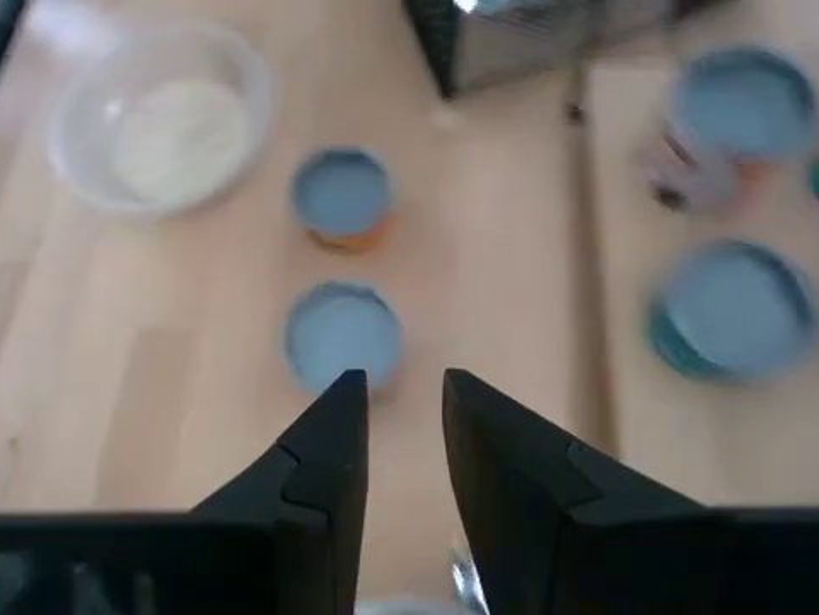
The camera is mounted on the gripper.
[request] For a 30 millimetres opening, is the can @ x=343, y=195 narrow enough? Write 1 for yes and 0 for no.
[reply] 0
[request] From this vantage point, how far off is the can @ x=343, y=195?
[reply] ~358 millimetres
